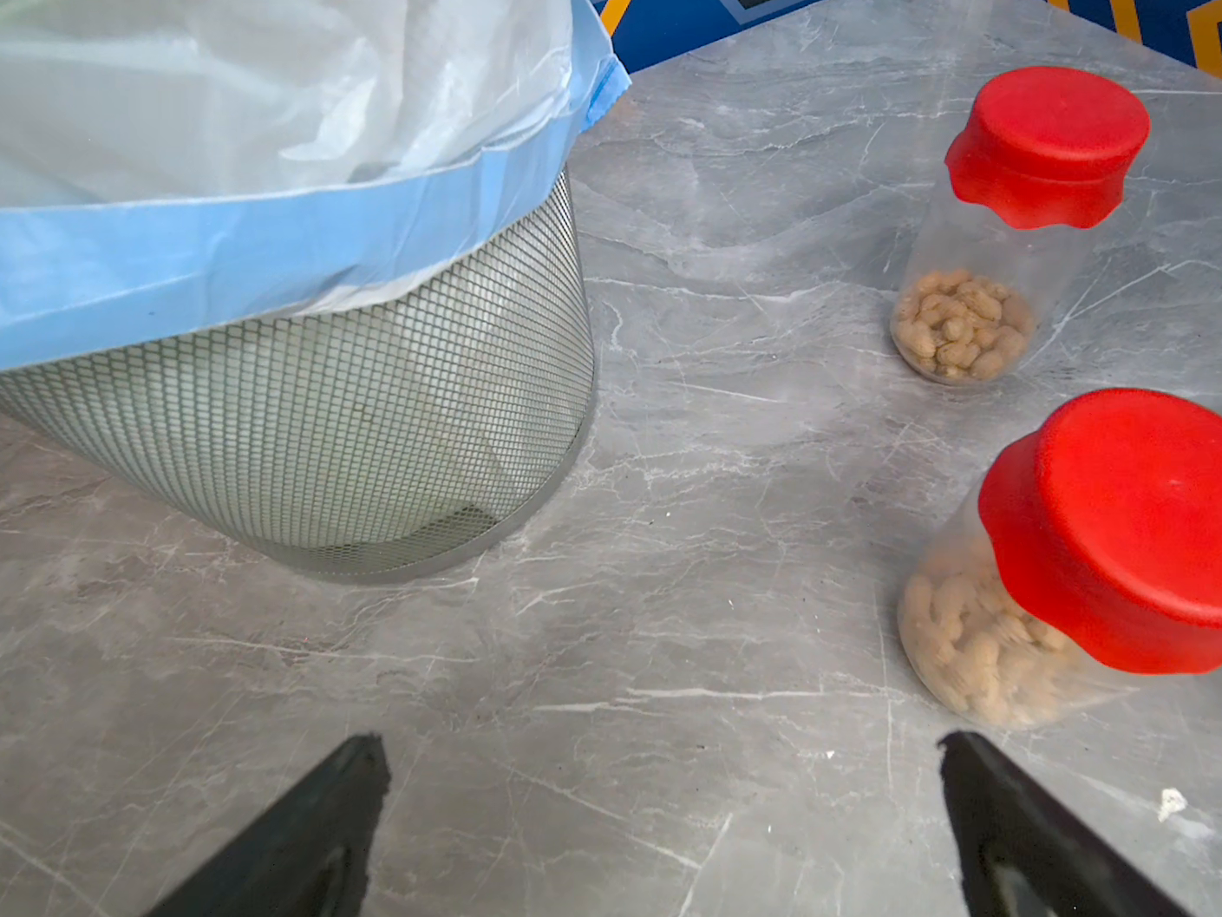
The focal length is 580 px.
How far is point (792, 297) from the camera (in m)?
0.376
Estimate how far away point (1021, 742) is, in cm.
23.8
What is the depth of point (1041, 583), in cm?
16.0
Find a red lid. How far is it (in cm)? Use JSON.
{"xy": [1150, 522], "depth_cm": 14.9}
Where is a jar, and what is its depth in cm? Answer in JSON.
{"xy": [1029, 186], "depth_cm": 23.7}
